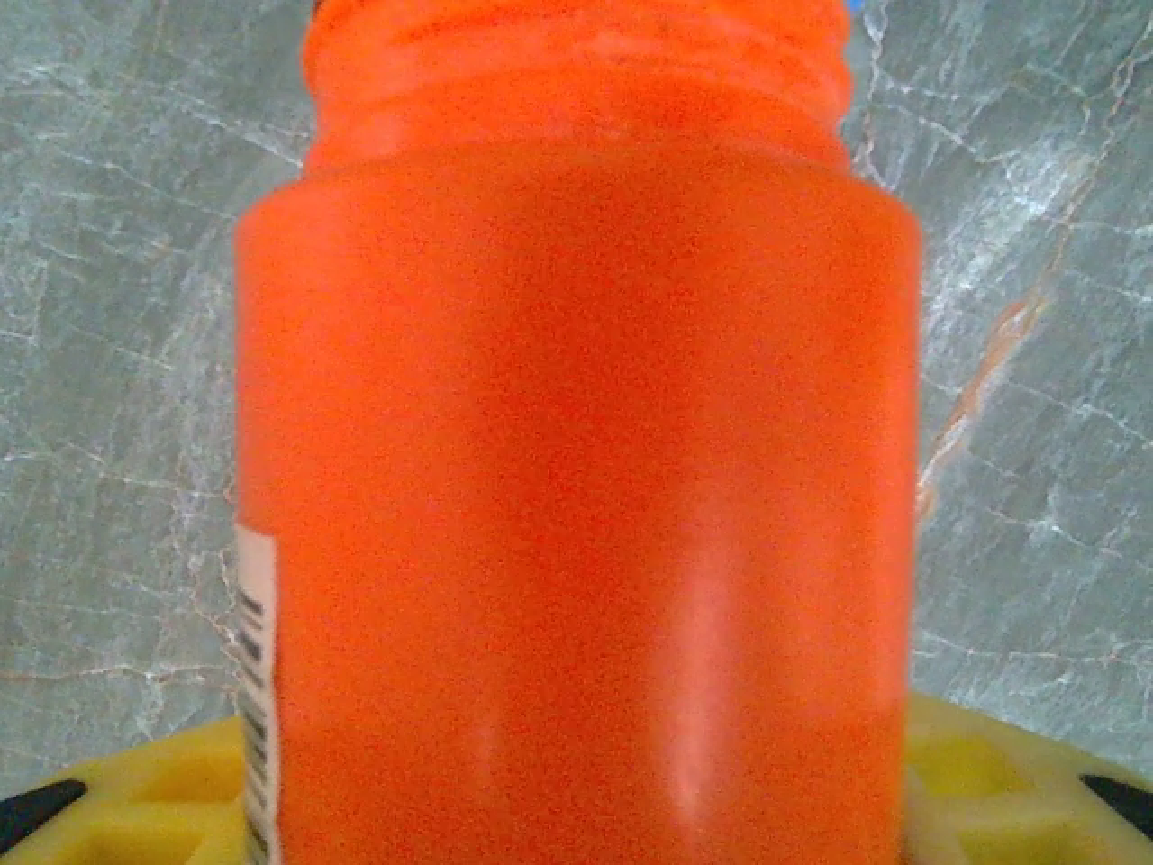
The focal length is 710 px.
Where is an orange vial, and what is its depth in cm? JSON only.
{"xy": [579, 296], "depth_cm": 5.1}
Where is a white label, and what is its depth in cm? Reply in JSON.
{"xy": [258, 548], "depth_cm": 6.1}
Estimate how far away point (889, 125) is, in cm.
10.0
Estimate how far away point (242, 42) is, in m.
0.094
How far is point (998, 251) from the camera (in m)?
0.107
